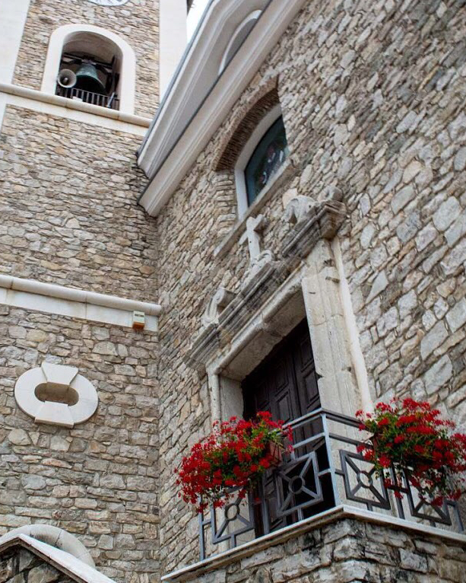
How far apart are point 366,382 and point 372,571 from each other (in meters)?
1.60

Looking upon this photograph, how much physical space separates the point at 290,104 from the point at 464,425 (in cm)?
374

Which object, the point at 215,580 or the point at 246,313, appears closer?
the point at 215,580

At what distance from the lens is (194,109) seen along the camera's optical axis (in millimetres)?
9023

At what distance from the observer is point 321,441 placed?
5.20m

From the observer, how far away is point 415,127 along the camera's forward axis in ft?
17.1

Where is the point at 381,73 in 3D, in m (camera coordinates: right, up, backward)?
(1.08, 1.57, -5.73)

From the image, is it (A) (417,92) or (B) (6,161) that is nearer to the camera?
(A) (417,92)

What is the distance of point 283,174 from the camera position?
263 inches

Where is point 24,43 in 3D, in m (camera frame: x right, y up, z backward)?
(-3.04, 3.62, -11.38)

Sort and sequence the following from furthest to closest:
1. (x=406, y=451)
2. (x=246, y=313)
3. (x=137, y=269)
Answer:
(x=137, y=269)
(x=246, y=313)
(x=406, y=451)

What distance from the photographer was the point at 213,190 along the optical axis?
819cm

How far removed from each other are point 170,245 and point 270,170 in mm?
1924

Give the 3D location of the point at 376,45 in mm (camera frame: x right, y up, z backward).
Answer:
(1071, 1831, -5897)

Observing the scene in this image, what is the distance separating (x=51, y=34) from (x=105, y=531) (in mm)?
7830

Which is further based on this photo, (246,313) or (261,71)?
(261,71)

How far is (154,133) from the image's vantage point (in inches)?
380

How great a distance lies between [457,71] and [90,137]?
20.7ft

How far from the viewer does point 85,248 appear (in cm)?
898

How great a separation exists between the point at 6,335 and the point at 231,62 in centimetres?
352

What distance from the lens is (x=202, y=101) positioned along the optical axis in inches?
334

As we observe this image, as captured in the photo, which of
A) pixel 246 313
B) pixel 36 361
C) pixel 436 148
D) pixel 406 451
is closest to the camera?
pixel 406 451

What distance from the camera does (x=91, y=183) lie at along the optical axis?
9.69 meters
